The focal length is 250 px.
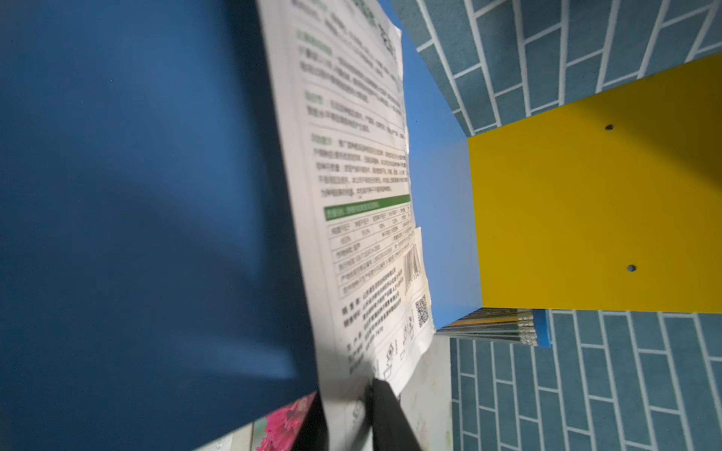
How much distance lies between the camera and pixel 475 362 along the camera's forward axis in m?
0.637

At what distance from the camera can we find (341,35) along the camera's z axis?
0.075m

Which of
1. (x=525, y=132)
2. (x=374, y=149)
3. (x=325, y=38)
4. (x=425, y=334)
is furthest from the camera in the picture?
(x=525, y=132)

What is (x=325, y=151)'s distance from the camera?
6.7cm

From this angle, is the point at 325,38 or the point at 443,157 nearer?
the point at 325,38

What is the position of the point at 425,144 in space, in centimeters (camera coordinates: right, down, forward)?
(5.4, -6.8, 19.0)

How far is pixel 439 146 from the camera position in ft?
0.713

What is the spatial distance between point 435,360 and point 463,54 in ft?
1.693

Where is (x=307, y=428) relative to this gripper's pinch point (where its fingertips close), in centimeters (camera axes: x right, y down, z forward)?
(-1.2, -0.3, -2.7)

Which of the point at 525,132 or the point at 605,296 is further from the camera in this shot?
the point at 525,132

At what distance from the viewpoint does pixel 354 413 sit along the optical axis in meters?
0.075

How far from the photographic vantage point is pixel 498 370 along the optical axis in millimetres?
606

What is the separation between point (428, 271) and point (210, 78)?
15.4 centimetres

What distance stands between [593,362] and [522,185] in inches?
18.59

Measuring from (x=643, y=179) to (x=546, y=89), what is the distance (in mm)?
204

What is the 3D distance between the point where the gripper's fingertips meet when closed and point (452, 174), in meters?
0.208

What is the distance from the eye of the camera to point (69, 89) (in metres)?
0.040

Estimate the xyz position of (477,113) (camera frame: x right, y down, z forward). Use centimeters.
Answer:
(20.5, -19.8, 41.7)

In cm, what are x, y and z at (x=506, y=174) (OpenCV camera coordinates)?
(18.0, -7.3, 29.5)

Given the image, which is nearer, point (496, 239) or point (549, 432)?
point (496, 239)

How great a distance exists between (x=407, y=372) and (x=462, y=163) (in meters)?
0.237

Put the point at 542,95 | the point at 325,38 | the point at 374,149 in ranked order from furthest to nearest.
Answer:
the point at 542,95, the point at 374,149, the point at 325,38

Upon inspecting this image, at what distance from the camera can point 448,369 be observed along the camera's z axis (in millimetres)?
607

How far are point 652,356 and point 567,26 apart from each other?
22.01 inches

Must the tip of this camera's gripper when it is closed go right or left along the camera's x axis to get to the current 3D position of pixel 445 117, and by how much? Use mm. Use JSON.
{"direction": "right", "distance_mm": 89}

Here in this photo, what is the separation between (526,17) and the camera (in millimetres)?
279

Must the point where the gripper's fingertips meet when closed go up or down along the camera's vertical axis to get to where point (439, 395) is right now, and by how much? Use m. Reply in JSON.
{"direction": "down", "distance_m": 0.261}
